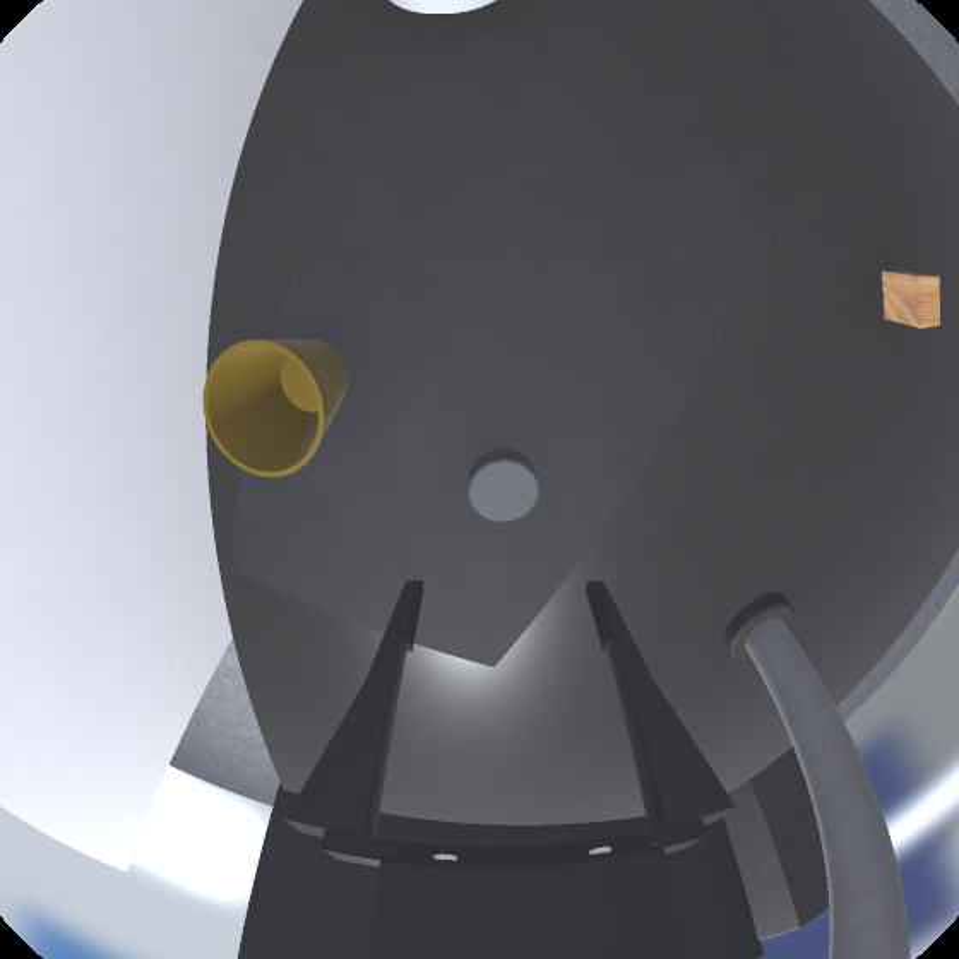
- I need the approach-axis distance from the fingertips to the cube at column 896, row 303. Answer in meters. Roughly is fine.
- Approx. 0.12 m.
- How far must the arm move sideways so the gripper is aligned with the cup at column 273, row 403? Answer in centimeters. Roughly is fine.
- Left: 15 cm.
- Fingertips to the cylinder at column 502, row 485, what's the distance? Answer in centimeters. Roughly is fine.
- Approx. 10 cm.
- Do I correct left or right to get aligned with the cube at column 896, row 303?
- Right.
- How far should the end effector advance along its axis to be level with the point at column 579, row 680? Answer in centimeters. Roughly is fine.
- Approx. 13 cm.
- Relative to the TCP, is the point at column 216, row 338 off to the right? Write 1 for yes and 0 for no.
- 0
